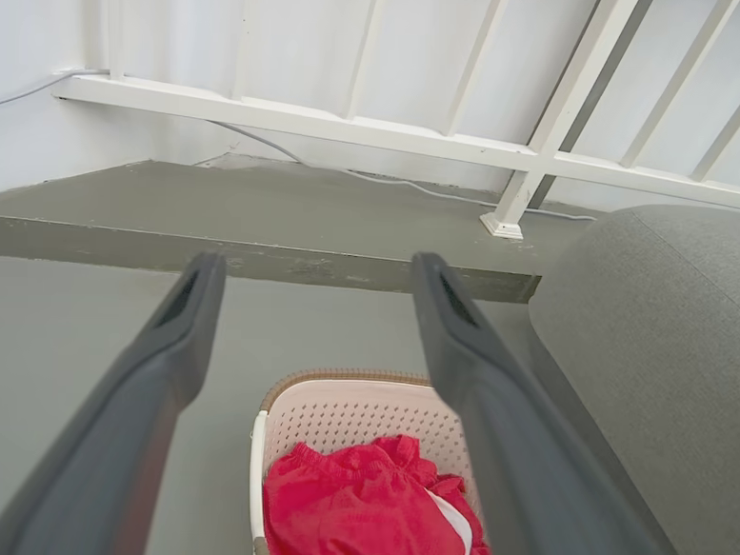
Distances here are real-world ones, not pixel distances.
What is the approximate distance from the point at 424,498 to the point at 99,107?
29.97 inches

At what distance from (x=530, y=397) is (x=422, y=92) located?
1.070 meters

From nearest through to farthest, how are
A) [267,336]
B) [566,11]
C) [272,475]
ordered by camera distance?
[272,475] → [267,336] → [566,11]

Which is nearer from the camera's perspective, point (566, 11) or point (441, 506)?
point (441, 506)

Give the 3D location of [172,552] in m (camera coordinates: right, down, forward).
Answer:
(-0.198, 0.279, 0.462)

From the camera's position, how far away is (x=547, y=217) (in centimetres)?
116.9

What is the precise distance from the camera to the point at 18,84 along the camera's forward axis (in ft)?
1.940

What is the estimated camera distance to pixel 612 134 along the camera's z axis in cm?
114.8

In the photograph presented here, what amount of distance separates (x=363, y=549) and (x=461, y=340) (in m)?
0.420

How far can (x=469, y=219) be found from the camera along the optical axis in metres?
1.046

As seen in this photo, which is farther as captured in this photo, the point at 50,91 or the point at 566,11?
the point at 566,11

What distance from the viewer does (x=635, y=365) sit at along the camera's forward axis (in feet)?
1.923

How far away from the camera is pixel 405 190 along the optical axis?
1069mm

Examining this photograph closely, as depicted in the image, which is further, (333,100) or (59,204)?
(333,100)

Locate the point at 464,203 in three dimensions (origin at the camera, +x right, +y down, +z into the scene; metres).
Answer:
(0.212, -0.172, 1.102)

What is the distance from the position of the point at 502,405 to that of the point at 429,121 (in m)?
1.089

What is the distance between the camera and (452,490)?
0.564m

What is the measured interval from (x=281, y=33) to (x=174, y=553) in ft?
2.920

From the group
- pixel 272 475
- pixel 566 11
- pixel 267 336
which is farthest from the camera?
pixel 566 11

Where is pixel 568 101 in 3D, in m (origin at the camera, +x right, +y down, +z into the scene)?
(0.355, -0.320, 0.874)

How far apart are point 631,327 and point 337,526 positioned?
406 millimetres

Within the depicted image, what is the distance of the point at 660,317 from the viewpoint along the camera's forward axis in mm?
568

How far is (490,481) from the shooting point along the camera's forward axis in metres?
0.071
